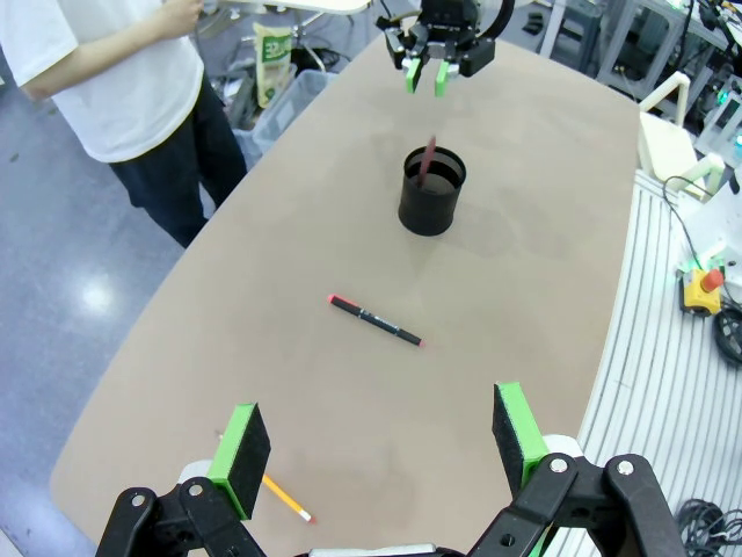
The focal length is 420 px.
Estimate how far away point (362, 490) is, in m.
0.454
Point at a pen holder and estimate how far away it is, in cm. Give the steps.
Location: (430, 207)
Opposite edges: (415, 234), (441, 147)
Apparent size = sqrt((441 - 415)^2 + (234 - 147)^2) = 91 px
True size: about 12.8 cm
Distance = focal length * true size / apparent size = 420 * 12.8 / 91 = 59.1 cm
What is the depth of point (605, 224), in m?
0.622
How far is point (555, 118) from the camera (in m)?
0.725
